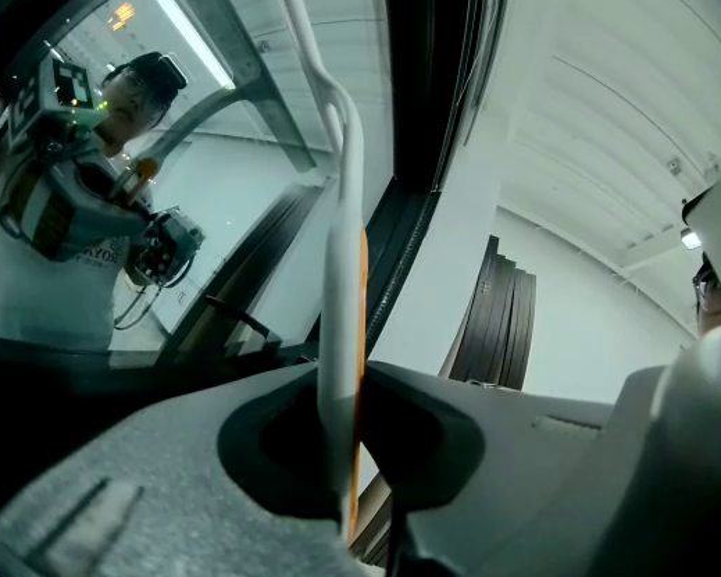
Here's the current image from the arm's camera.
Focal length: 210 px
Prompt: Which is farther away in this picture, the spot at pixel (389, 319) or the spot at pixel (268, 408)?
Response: spot at pixel (389, 319)

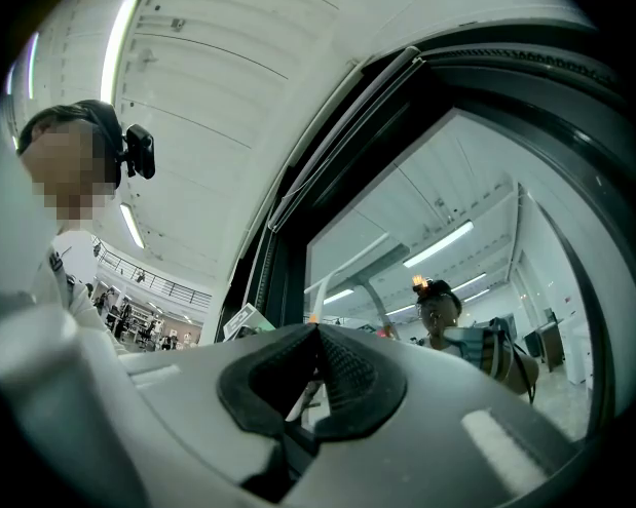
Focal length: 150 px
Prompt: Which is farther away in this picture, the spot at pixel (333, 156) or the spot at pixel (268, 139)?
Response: spot at pixel (268, 139)

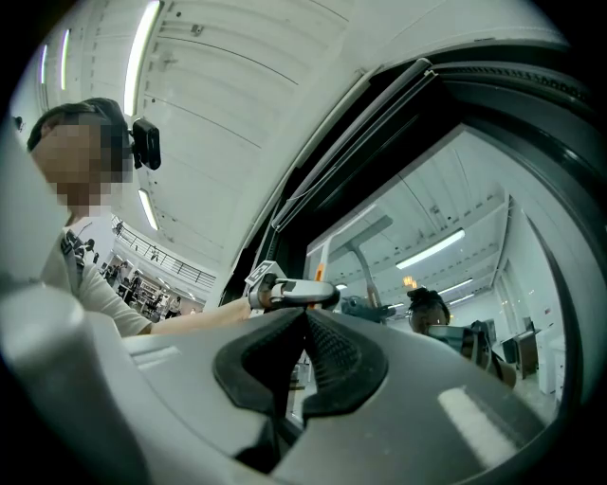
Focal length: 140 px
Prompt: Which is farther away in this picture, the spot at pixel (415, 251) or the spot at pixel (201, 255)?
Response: spot at pixel (201, 255)

